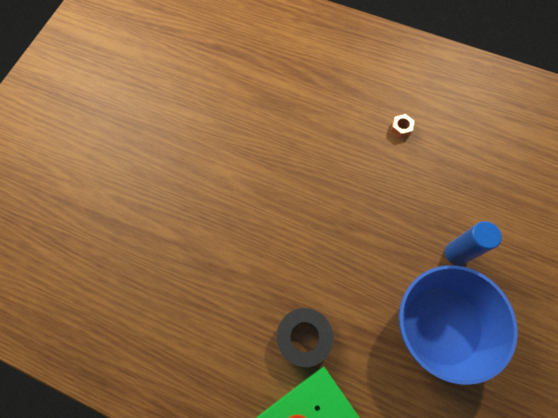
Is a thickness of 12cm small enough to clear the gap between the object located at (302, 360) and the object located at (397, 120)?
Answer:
Yes
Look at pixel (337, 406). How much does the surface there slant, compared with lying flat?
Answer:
~0°
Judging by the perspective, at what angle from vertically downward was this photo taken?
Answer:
~19°
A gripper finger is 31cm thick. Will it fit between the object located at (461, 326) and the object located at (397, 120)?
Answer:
No
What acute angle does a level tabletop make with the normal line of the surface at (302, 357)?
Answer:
~90°
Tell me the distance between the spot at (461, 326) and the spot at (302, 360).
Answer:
~19cm
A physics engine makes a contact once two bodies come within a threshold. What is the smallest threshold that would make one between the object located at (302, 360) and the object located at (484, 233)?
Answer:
~16cm
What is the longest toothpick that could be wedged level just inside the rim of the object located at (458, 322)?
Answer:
~11cm
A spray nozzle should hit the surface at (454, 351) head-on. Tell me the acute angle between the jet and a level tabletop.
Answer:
~90°
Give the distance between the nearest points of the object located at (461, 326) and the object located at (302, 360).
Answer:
~7cm
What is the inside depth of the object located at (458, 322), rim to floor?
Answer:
~5cm
